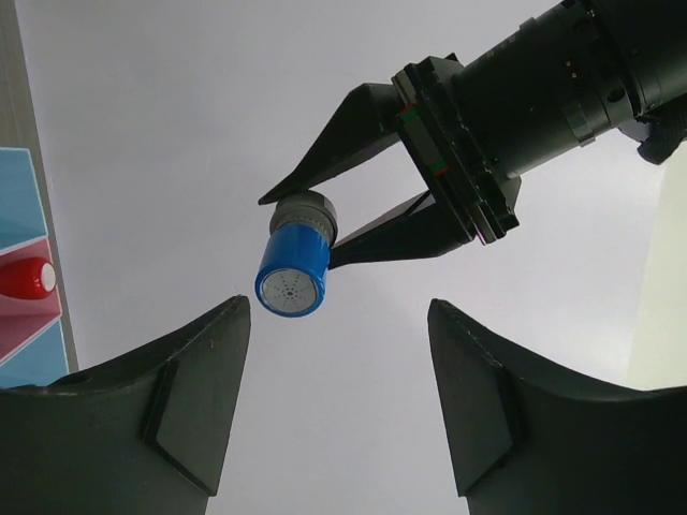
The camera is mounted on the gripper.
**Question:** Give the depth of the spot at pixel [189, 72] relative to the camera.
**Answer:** ~51.4 centimeters

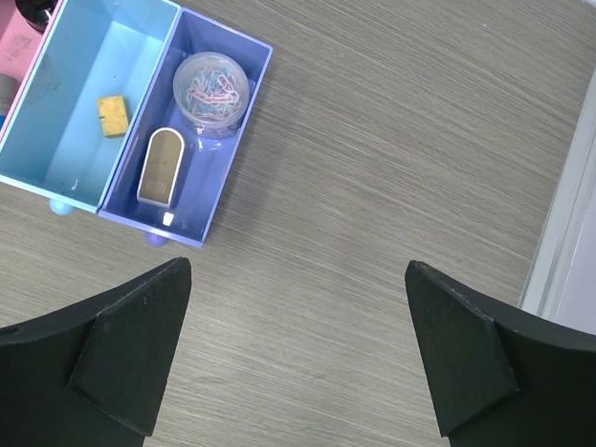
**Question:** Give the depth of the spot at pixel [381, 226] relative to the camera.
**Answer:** ~38.3 centimeters

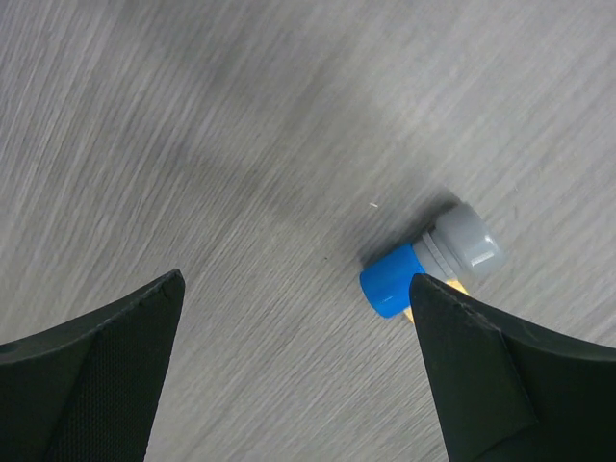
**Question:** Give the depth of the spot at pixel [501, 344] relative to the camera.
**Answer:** ~8.4 centimeters

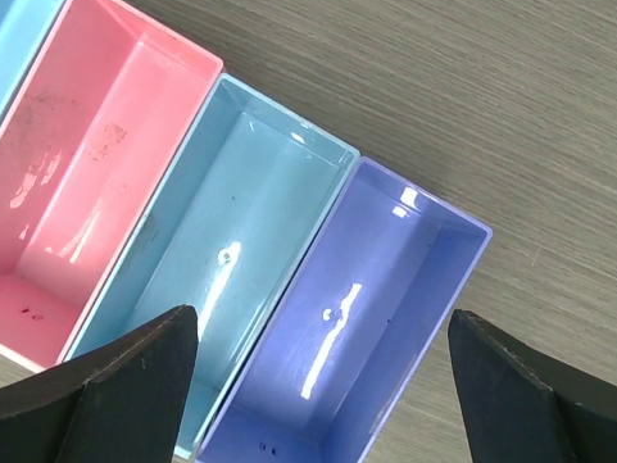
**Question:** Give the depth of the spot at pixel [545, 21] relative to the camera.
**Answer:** ~30.3 centimeters

